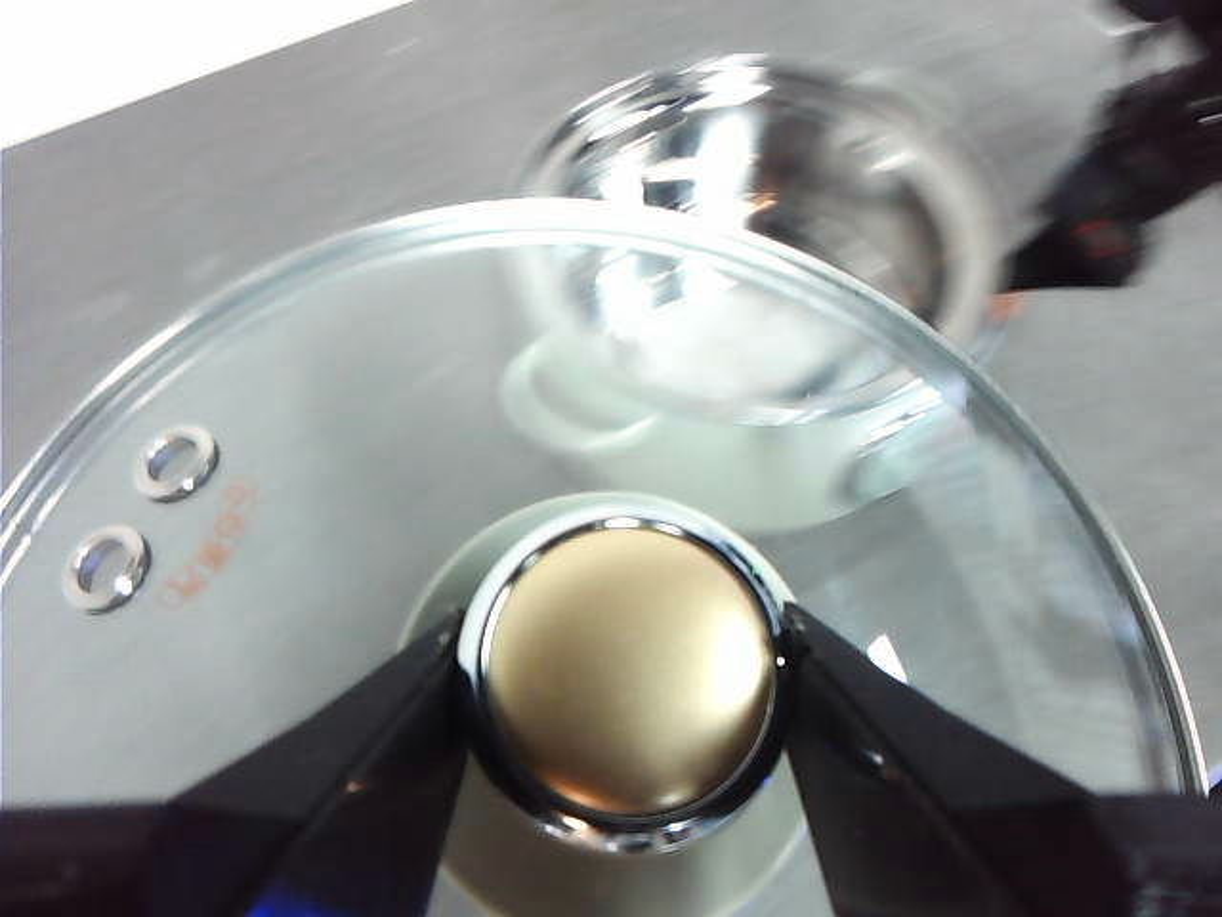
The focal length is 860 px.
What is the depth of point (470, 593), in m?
0.128
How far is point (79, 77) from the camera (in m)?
0.654
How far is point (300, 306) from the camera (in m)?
0.243
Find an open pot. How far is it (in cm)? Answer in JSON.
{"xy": [841, 182], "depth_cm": 50.5}
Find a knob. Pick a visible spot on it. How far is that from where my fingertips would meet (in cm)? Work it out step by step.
Where the fingertips would meet: at (624, 635), depth ≈ 13.3 cm
Knob: at (627, 669), depth ≈ 10.6 cm
Forward = object depth − fingertip depth = 10.6 − 13.3 = -2.7 cm
Right of the fingertips ≈ 0.0 cm
Down from the fingertips ≈ -0.1 cm
Distance = √(forward² + right² + down²) = √((-2.7)² + 0.0² + (-0.1)²) = 2.7 cm
